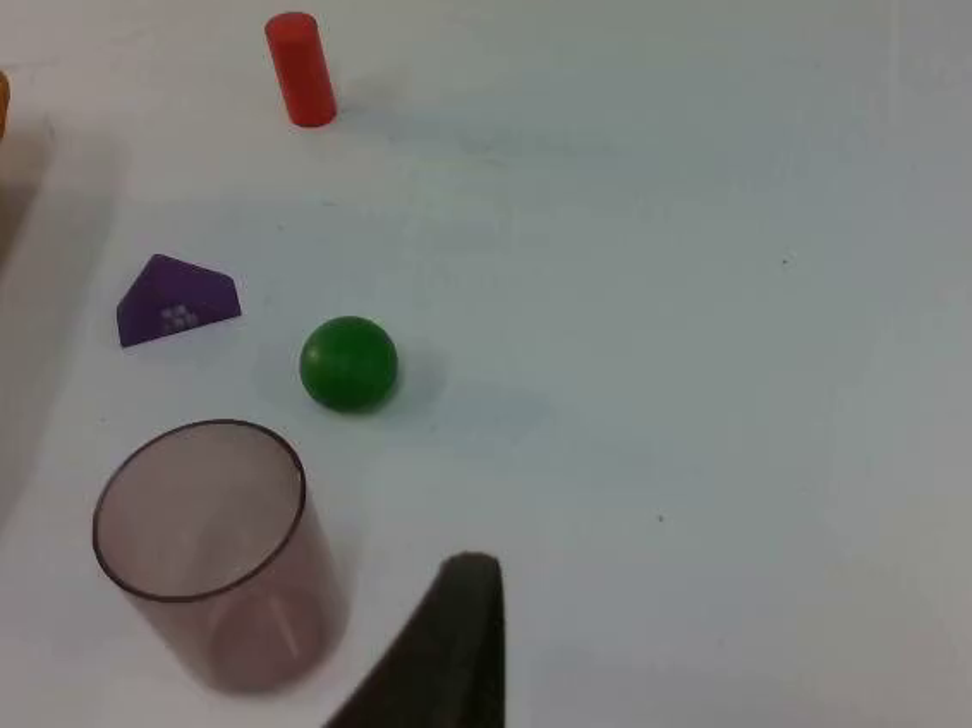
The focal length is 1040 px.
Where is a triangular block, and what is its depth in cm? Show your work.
Pixel: (177, 299)
Opposite edges: (161, 254), (183, 332)
Span in pixels = √((183 − 161)² + (332 − 254)²) = 81 px
Actual span ≈ 4.0 cm
Depth = focal length × actual span ÷ span in pixels = 1040 × 4.0 ÷ 81 = 51.4 cm
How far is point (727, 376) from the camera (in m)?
0.50
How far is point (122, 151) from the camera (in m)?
0.62
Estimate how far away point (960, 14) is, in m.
0.70
